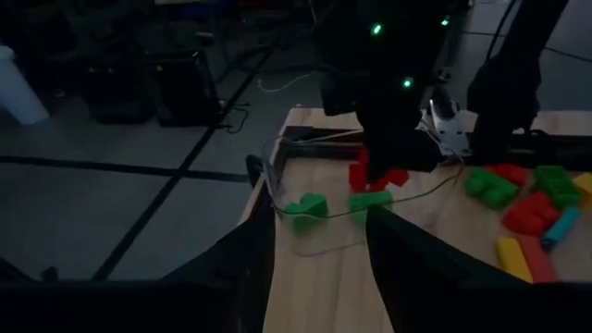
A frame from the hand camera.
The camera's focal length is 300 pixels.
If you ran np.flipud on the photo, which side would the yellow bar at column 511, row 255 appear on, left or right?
Right.
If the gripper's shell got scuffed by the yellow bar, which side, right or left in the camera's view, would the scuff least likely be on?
Left.
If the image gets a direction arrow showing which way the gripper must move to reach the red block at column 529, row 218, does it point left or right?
Right.
